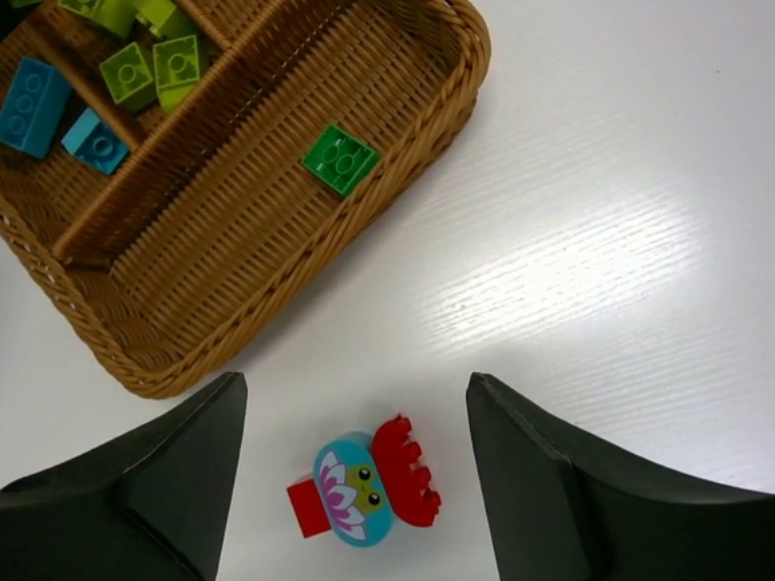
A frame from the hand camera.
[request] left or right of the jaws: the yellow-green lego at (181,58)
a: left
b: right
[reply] a: left
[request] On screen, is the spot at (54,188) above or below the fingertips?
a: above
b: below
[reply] a: above
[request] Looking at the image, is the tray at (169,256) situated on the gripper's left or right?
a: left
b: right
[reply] a: left
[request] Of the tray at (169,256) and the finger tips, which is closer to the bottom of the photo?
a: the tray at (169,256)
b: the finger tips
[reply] b: the finger tips
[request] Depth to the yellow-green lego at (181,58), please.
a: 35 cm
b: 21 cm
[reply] a: 35 cm
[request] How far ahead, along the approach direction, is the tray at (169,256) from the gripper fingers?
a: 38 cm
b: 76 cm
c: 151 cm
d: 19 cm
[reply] d: 19 cm
